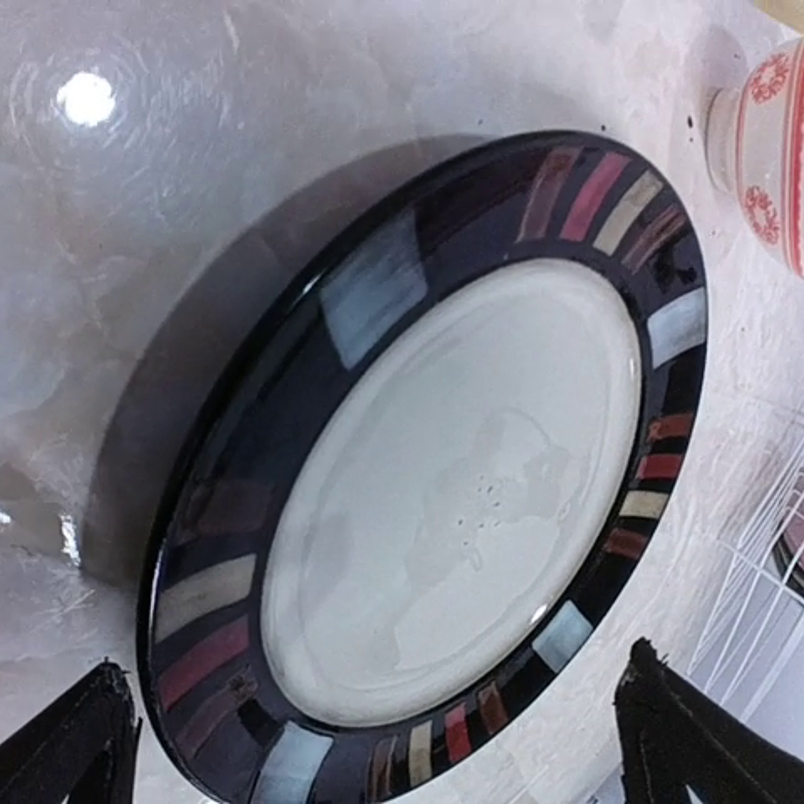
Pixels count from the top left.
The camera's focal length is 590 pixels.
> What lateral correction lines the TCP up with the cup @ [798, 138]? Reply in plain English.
For the cup @ [798, 138]: 6.0 in right.
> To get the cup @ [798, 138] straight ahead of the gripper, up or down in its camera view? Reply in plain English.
Move up in the image.
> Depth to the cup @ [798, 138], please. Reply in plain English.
I'd say 6.1 in.
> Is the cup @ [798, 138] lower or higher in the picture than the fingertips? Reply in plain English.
The cup @ [798, 138] is higher in the picture.
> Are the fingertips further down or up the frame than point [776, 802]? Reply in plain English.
In the frame, the fingertips appear further up.
